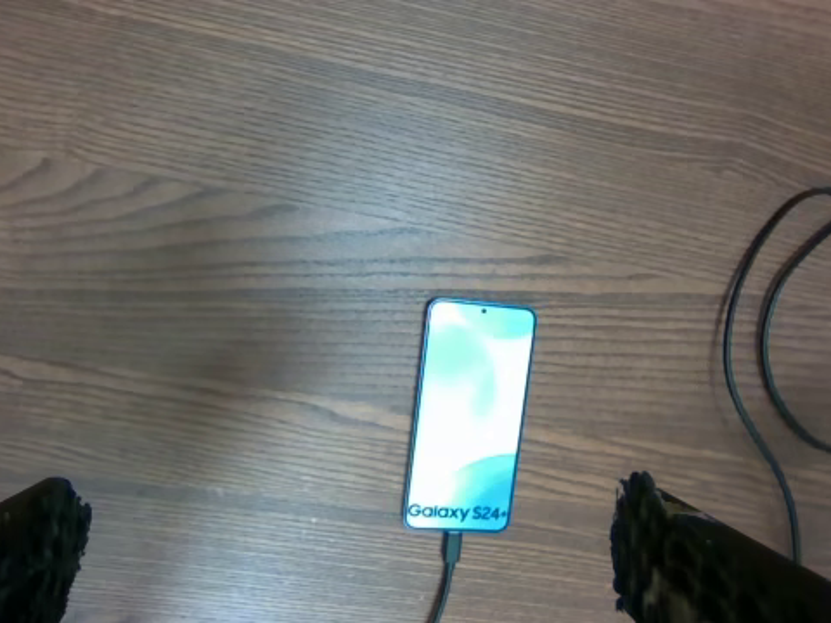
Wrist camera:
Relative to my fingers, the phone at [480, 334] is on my right.
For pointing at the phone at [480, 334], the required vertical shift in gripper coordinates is down.
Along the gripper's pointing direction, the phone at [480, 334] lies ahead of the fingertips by 26 cm.
